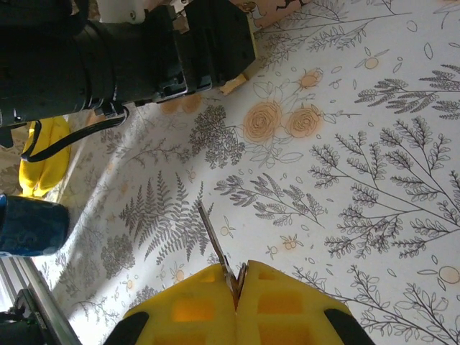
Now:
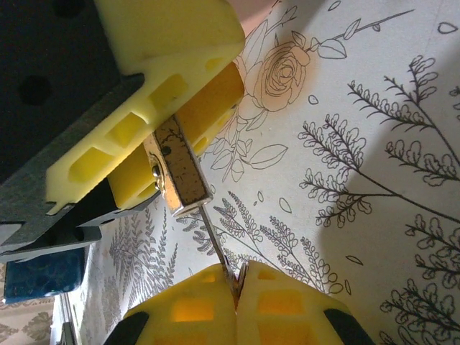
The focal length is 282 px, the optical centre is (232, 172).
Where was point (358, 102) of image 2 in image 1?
[338, 141]
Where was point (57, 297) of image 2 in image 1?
out of view
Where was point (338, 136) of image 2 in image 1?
[328, 153]
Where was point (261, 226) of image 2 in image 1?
[284, 189]
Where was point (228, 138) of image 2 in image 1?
[265, 145]
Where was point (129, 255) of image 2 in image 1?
[151, 216]
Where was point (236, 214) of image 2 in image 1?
[267, 184]
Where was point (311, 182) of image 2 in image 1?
[314, 170]
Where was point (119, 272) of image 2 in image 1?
[135, 229]
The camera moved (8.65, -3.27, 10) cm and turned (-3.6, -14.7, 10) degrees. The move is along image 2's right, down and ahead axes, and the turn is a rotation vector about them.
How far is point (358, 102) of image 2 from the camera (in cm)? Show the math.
Match in image 1: (338, 141)
Lens distortion: small
Without the rotation = (338, 141) rotated by (3.6, 14.7, -10) degrees = (423, 89)
Parallax in x = 423 - 358 = 65 px
Pixels from centre = 423 - 232 = 191 px
Depth = (focal length * move right - pixels from centre * move ahead) / parallax = (282 * 8.65 - 191 * 10) / 65 = (2439.3 - 1910) / 65 = 529.3 / 65 = 8.1 cm
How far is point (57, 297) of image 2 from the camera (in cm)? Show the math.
Match in image 1: out of view, so can't triangulate
Estimated depth ~ 60.6 cm
